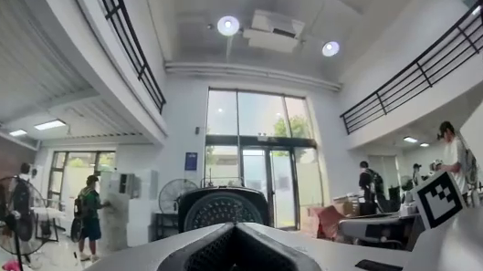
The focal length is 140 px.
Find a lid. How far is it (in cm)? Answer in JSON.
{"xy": [222, 209], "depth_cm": 37.8}
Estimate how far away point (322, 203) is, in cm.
380.4
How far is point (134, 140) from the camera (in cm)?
316.7
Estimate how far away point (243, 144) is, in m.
3.903
